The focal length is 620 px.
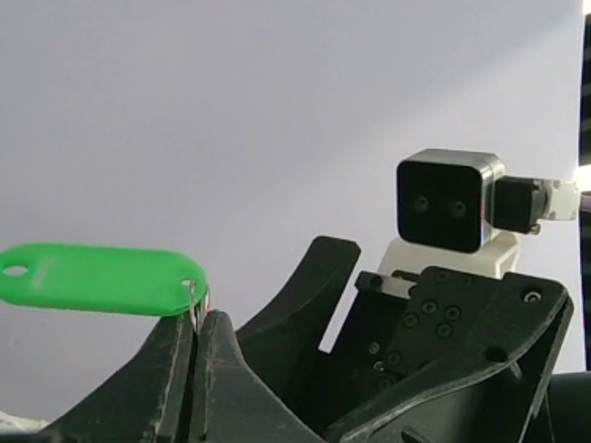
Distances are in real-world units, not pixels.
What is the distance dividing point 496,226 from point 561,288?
0.047 metres

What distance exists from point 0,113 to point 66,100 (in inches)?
3.32

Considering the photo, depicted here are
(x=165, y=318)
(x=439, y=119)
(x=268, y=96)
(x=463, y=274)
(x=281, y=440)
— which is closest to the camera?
(x=281, y=440)

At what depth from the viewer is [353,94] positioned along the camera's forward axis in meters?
0.861

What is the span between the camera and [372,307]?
0.922 feet

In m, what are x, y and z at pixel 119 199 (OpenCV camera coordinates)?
(-0.229, -0.029, 0.783)

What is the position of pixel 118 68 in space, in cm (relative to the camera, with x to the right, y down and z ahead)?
(-23.1, -20.0, 78.7)

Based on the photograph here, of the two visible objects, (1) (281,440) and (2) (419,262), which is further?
(2) (419,262)

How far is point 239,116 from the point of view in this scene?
0.824 meters

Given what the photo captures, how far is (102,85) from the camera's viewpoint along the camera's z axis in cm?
78.2

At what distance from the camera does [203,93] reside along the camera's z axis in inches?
32.02

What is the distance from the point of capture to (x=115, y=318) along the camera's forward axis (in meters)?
0.783

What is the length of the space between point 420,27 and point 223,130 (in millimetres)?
312

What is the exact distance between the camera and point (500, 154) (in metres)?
0.912

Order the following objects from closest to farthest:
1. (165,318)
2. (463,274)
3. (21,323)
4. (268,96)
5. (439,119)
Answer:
(165,318) < (463,274) < (21,323) < (268,96) < (439,119)

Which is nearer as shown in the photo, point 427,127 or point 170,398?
point 170,398

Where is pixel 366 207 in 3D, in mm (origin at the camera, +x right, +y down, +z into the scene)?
(94, -18, 863)

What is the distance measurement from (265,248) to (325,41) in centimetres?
29.1

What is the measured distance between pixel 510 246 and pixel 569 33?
77.2 centimetres

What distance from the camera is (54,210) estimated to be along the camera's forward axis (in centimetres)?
76.3

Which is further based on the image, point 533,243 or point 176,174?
point 533,243

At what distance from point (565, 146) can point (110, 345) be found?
2.281ft

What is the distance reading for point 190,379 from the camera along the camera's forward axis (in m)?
0.097
